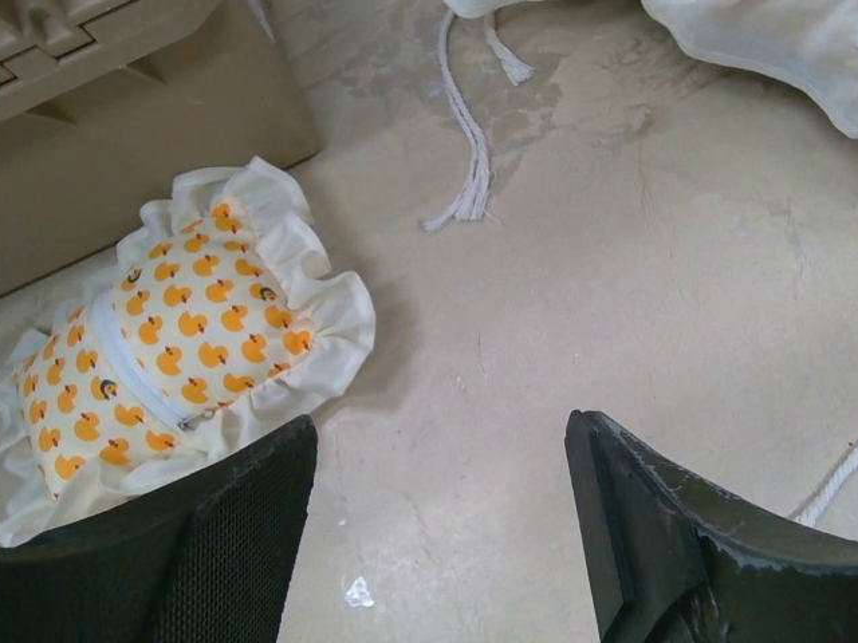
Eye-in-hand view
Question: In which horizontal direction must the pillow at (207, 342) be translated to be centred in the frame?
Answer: Right.

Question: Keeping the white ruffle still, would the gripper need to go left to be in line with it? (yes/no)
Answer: Yes.

